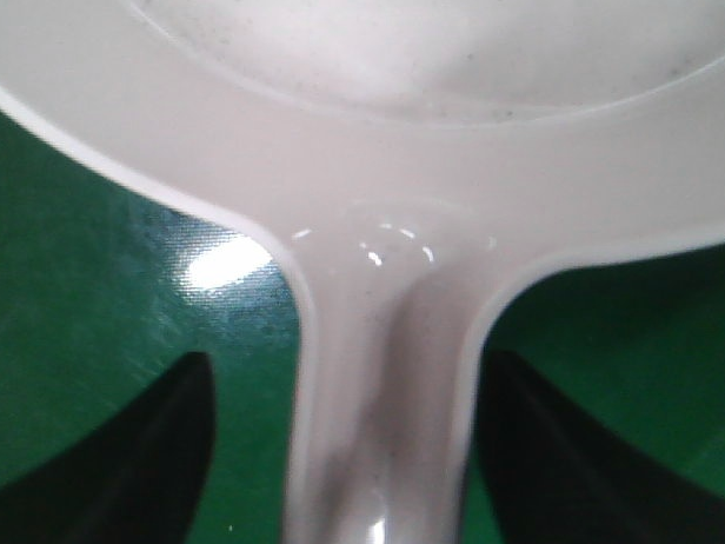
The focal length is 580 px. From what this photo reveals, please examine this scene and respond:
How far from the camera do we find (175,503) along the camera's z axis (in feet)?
0.229

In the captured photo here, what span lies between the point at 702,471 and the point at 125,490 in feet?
0.538

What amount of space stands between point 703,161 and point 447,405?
2.51 inches

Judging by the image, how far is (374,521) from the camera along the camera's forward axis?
10.0cm

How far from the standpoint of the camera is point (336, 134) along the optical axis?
13.3 centimetres

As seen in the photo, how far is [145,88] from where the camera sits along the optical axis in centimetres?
11.6

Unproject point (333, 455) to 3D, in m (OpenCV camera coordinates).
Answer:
(-0.005, 0.031, 0.099)

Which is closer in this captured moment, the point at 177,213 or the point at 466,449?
the point at 466,449

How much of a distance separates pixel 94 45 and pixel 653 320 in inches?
5.95

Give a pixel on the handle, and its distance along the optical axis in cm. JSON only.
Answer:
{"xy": [384, 436], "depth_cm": 10.0}

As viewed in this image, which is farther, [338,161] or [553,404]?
[338,161]

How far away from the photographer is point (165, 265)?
0.550 feet

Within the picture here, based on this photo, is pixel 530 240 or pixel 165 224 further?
pixel 165 224

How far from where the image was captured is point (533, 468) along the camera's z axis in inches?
3.18

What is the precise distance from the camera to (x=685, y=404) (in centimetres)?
16.7

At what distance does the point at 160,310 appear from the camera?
0.567ft

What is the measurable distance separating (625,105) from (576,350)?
0.231 ft

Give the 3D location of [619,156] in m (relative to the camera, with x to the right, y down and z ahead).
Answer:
(0.051, -0.023, 0.116)
